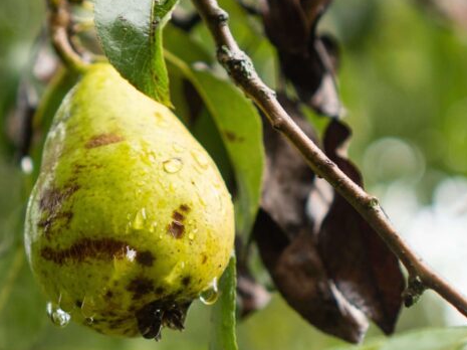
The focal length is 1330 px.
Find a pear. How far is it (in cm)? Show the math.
Position in the image: (124, 211)
Edge pixels: (103, 62), (145, 337)
Span in the image = sqrt((145 - 103)**2 + (337 - 62)**2) = 278 px
Physical span ~ 6.7 cm
Distance = focal length * physical span / span in the image = 1330 * 6.7 / 278 = 32.1 cm
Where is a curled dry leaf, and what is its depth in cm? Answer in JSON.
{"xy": [289, 189], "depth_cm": 38.3}
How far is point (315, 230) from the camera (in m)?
0.379
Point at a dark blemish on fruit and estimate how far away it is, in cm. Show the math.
Position in the image: (86, 250)
Edge pixels: (39, 255), (130, 247)
Span in the image = sqrt((130 - 39)**2 + (255 - 247)**2) = 91 px
Physical span ~ 2.1 cm
Distance = focal length * physical span / span in the image = 1330 * 2.1 / 91 = 30.7 cm
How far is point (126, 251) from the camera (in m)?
0.312
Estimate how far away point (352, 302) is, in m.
0.371
